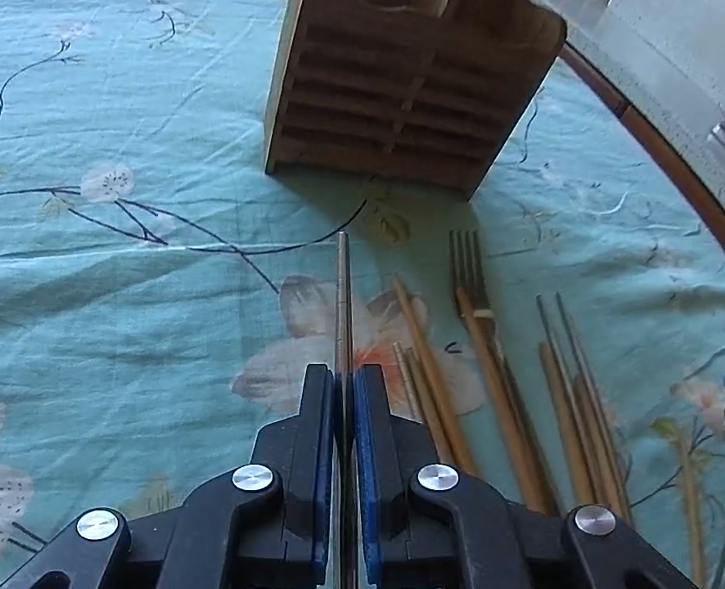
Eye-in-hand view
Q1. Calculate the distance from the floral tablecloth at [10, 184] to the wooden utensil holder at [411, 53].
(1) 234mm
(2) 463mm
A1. (1) 234mm

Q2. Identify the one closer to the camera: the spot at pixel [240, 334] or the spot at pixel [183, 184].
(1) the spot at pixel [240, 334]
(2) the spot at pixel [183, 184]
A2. (1) the spot at pixel [240, 334]

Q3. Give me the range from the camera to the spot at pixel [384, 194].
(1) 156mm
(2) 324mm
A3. (2) 324mm

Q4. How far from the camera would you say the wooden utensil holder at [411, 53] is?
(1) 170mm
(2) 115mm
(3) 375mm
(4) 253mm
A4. (4) 253mm

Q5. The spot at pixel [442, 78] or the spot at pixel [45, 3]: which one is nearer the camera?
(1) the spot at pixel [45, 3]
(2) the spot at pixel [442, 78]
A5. (2) the spot at pixel [442, 78]

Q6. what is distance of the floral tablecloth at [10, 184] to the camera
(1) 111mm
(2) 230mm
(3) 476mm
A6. (2) 230mm

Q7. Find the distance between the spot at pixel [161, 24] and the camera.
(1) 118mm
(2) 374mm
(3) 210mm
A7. (2) 374mm

